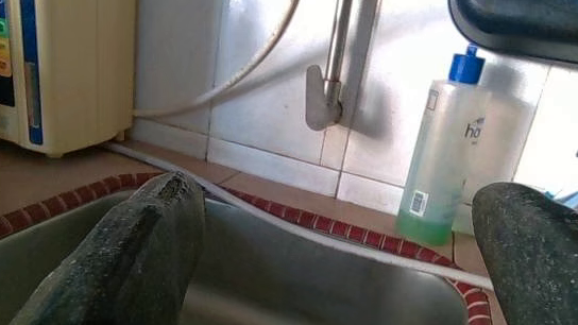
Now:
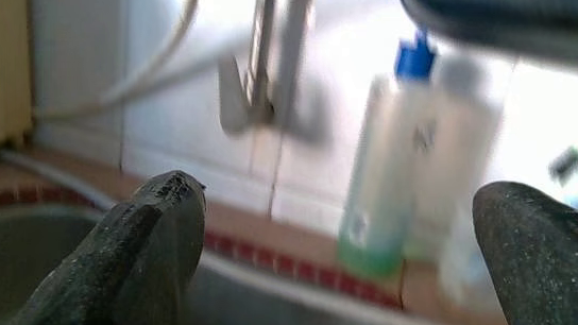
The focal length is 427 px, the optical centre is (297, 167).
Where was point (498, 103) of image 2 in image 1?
[534, 100]
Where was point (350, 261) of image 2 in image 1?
[409, 232]
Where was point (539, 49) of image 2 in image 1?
[568, 59]
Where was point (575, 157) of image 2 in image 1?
out of view
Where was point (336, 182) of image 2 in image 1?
[393, 169]
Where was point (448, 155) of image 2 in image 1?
[491, 146]
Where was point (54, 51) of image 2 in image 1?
[155, 61]
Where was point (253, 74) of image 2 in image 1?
[328, 80]
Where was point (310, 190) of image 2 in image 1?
[371, 176]
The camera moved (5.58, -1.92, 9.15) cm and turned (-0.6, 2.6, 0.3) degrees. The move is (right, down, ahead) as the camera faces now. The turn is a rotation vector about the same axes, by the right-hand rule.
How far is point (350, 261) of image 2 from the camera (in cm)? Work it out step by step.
Match in image 1: (409, 232)
Lens distortion: small
Without the rotation = (409, 232) rotated by (0.6, -2.6, -0.3) degrees = (389, 226)
Shift in x = 389 - 350 = 39 px
Pixels from centre = 389 - 297 = 92 px
Depth = (focal length * move right - pixels from centre * move ahead) / shift = (427 * 5.58 - 92 * 9.15) / 39 = (2382.66 - 841.8) / 39 = 1540.86 / 39 = 39.5 cm
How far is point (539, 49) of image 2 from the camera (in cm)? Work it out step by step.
Match in image 1: (568, 59)
Lens distortion: small
Without the rotation = (568, 59) rotated by (0.6, -2.6, -0.3) degrees = (542, 56)
Shift in y = 56 - 49 = 7 px, too small to triangulate
Estimated depth ≈ 32.1 cm
